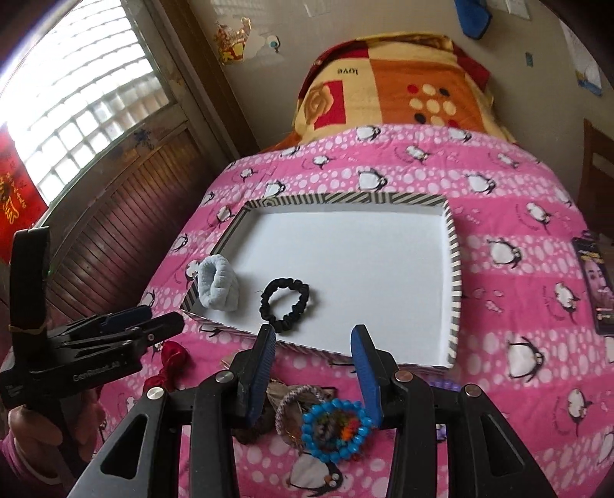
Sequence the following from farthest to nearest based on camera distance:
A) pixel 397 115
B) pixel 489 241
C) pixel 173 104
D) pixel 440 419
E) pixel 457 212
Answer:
pixel 173 104, pixel 397 115, pixel 457 212, pixel 489 241, pixel 440 419

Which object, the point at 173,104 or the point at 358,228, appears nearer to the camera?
the point at 358,228

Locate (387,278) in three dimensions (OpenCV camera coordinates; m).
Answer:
(0.091, 0.008, 0.268)

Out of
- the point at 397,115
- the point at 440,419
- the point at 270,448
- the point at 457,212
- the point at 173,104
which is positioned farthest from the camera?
the point at 173,104

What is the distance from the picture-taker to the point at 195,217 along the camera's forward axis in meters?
0.49

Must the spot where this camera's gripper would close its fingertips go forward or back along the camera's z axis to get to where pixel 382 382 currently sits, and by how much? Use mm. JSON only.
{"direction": "back", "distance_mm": 57}

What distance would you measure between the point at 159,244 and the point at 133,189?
7.06 inches

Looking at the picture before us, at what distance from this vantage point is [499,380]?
15.7cm

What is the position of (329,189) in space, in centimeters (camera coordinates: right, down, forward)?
(3.6, -14.6, 40.0)

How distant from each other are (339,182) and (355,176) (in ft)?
0.10

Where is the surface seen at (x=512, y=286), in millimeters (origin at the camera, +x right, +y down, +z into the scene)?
(243, 17, 205)

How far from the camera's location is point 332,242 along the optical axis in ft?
1.07

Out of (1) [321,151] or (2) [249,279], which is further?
(1) [321,151]

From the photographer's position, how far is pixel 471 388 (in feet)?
0.20

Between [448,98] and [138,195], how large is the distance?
79.9cm

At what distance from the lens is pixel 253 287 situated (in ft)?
1.05

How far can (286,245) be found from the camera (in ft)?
1.15

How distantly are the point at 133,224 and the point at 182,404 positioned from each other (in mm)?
608

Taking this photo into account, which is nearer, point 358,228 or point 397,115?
point 358,228

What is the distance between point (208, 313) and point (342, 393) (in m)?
0.22

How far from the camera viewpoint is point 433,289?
24.0 cm

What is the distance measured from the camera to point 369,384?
0.08 metres

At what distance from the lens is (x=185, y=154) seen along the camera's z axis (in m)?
0.59

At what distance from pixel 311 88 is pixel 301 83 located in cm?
13.3

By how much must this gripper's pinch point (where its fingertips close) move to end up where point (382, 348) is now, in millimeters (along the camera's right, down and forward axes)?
(72, 40, 93)

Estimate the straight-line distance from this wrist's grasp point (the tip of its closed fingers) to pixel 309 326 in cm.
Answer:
13.4

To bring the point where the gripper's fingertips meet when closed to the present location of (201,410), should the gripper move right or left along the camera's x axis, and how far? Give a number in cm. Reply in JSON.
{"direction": "left", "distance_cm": 3.4}
